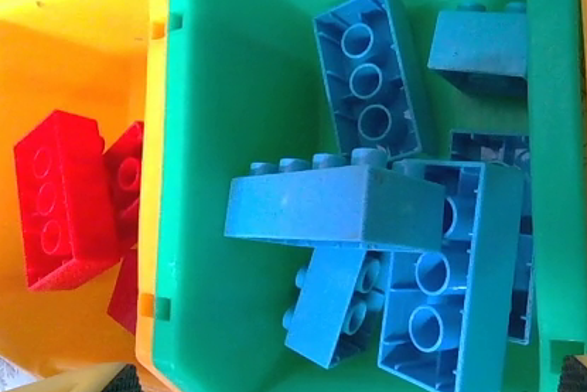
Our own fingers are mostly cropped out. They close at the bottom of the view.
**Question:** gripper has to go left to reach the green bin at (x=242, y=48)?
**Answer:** Yes.

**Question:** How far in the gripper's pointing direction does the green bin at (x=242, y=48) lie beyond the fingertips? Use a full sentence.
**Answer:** Only counting the approach direction, the green bin at (x=242, y=48) is forward of the fingertip plane by 4.8 inches.

